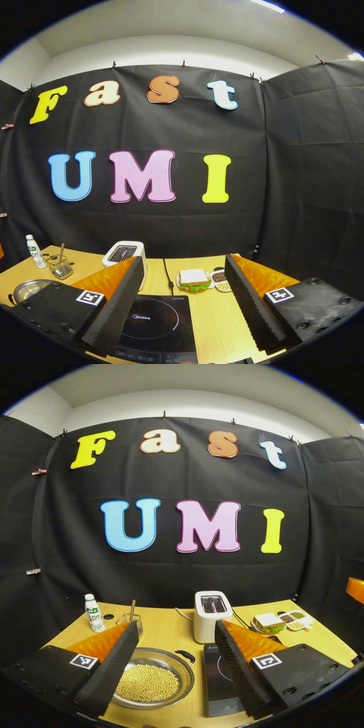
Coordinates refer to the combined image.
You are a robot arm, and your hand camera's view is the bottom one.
- The small bottle at (95,613): less than 30 centimetres from camera? (yes/no)
- no
- For the log: distance between the spot at pixel (250,621) and the small bottle at (95,613)?
- 69.3 centimetres
- Which is nearer to the camera, would you say: the spot at pixel (225,523) or the sandwich plate at (268,622)?
- the sandwich plate at (268,622)
- Which of the two, the white toaster at (211,614) or the spot at pixel (179,568), is further from the camera?
- the spot at pixel (179,568)
- Of the spot at pixel (147,641) and the spot at pixel (250,621), which sits deeper in the scene?
- the spot at pixel (250,621)
- Find out if the spot at pixel (95,603) is farther than 130 centimetres from the camera
(yes/no)
- no
- please estimate depth for the spot at pixel (59,472)
- 75.4 centimetres
- Let me know the depth of the spot at pixel (226,594).
- 90.0 centimetres
